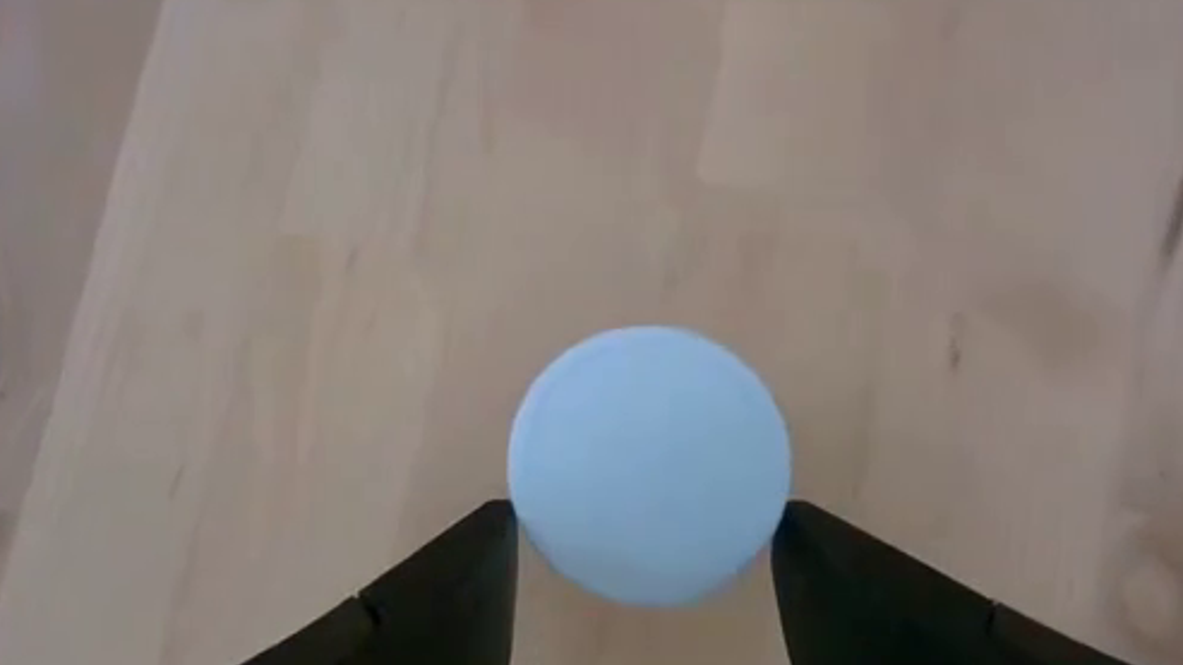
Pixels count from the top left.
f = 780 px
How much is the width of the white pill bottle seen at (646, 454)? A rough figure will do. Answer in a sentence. A grasp on the white pill bottle seen at (646, 454) requires a jaw opening of about 0.04 metres.
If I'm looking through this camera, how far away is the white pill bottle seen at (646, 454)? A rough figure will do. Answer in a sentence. Seen from the camera, the white pill bottle seen at (646, 454) lies at a depth of 0.10 metres.
